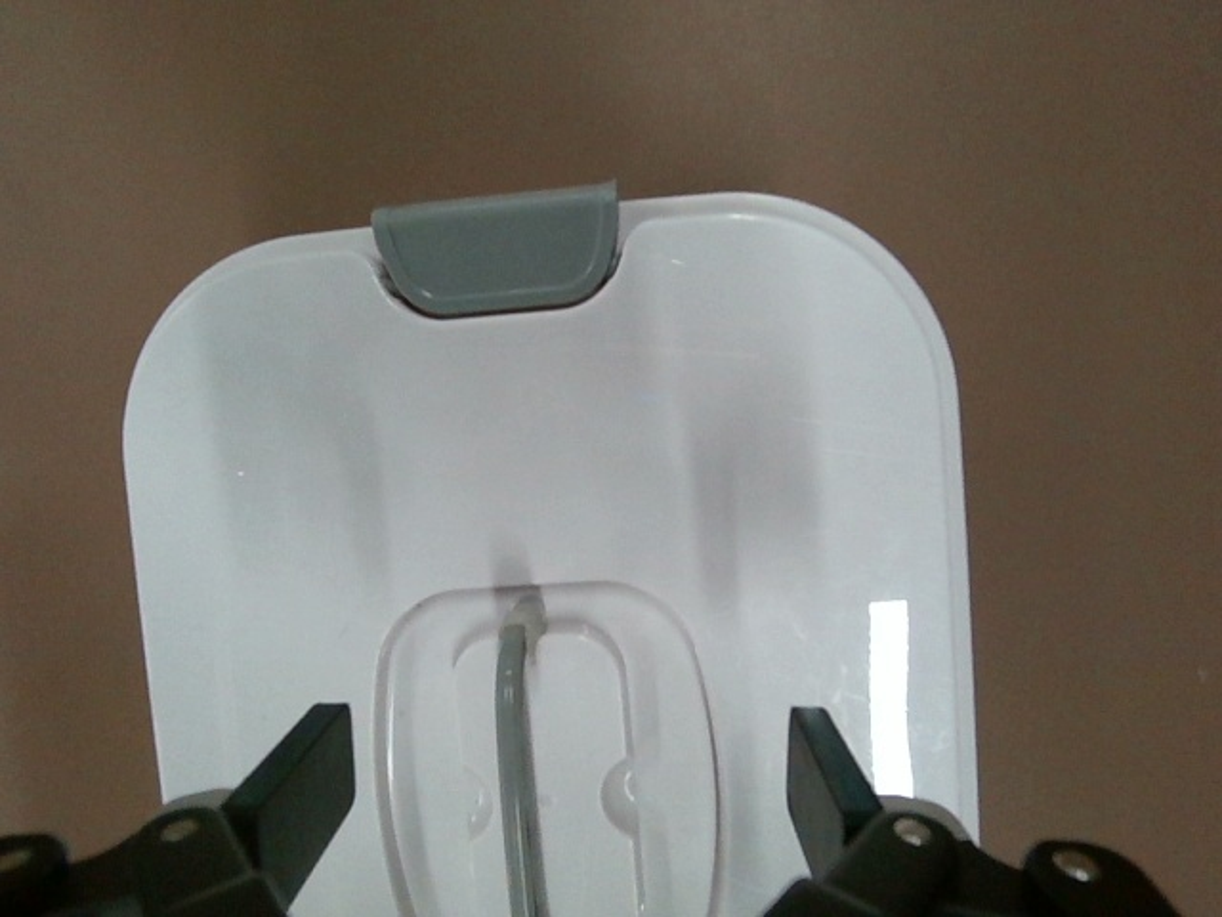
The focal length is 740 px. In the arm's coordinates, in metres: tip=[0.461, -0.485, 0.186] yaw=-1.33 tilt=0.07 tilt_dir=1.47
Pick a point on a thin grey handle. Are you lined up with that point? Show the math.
Thin grey handle: at (524, 625)
Going straight down, the gripper lands at: (589, 682)
Error right in the picture ≈ -0.017 m
Error up in the picture ≈ 0.016 m
Picture right, in the arm's axes = (cos(yaw), sin(yaw)) = (cos(-1.33), sin(-1.33)) = (0.238, -0.971)
Picture up, in the arm's axes = (-sin(yaw), cos(yaw)) = (0.971, 0.238)
Move = error right × picture right + error up × picture up = -0.017 × (0.238, -0.971) + 0.016 × (0.971, 0.238) = (0.011, 0.020) m
New position = tip + move = (0.461, -0.485) + (0.011, 0.020) = (0.472, -0.465) m
Length of the move = √(0.011² + 0.020²) = 0.023 m
Lined up (within 0.02 m)? 0.023 ≥ 0.02, so no
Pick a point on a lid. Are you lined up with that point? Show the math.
Lid: at (697, 459)
Going straight down, the gripper lands at: (589, 682)
Error right in the picture ≈ 0.031 m
Error up in the picture ≈ 0.061 m
Picture right, in the arm's axes = (cos(yaw), sin(yaw)) = (cos(-1.33), sin(-1.33)) = (0.238, -0.971)
Picture up, in the arm's axes = (-sin(yaw), cos(yaw)) = (0.971, 0.238)
Move = error right × picture right + error up × picture up = 0.031 × (0.238, -0.971) + 0.061 × (0.971, 0.238) = (0.067, -0.016) m
New position = tip + move = (0.461, -0.485) + (0.067, -0.016) = (0.528, -0.501) m
Length of the move = √(0.067² + (-0.016)²) = 0.069 m
Lined up (within 0.02 m)? 0.069 ≥ 0.02, so no
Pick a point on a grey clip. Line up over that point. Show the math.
Grey clip: at (516, 253)
Going straight down, the gripper lands at: (589, 682)
Error right in the picture ≈ -0.016 m
Error up in the picture ≈ 0.116 m
Picture right, in the arm's axes = (cos(yaw), sin(yaw)) = (cos(-1.33), sin(-1.33)) = (0.238, -0.971)
Picture up, in the arm's axes = (-sin(yaw), cos(yaw)) = (0.971, 0.238)
Move = error right × picture right + error up × picture up = -0.016 × (0.238, -0.971) + 0.116 × (0.971, 0.238) = (0.109, 0.043) m
New position = tip + move = (0.461, -0.485) + (0.109, 0.043) = (0.570, -0.442) m
Length of the move = √(0.109² + 0.043²) = 0.117 m
Lined up before moving (within 0.02 m)? 0.117 ≥ 0.02, so no
